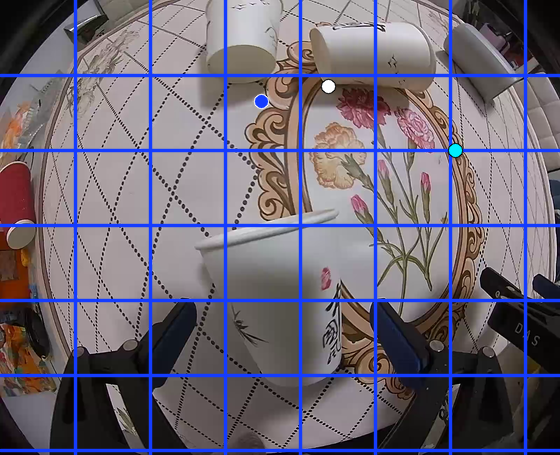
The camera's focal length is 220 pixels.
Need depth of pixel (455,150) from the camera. 5.8 inches
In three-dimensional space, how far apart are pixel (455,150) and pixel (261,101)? 7.5 inches
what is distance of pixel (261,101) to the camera 5.9 inches
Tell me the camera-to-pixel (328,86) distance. 5.9 inches
